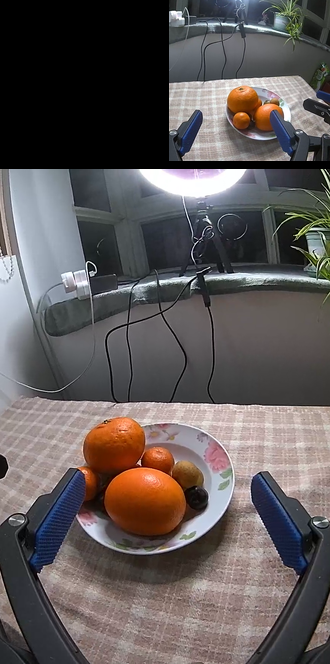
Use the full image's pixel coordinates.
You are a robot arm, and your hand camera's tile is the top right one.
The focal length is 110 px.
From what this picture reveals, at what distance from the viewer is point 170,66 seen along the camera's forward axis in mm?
416

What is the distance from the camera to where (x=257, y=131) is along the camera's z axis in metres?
0.229

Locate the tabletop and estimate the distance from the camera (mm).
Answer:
(170, 106), 241 mm

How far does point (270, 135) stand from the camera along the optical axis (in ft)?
0.696

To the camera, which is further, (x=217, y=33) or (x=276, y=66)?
(x=276, y=66)

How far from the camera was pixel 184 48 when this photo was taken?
398 millimetres

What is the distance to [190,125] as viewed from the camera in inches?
3.06

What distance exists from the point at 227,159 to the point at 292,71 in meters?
0.678

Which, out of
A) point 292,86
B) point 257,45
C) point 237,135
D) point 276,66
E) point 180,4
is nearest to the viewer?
point 237,135

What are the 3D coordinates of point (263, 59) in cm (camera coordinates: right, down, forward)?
(8.2, -11.8, 57.4)

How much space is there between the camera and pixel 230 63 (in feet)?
1.732

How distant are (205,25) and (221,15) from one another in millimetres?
839

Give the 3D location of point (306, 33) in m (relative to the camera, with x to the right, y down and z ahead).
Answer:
(0.989, -0.779, 1.456)

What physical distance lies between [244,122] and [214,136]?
3.35 inches

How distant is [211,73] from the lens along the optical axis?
51.9 cm

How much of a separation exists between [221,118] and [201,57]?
12.75 inches

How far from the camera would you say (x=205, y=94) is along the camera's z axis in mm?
318

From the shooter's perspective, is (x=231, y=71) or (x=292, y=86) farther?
(x=231, y=71)
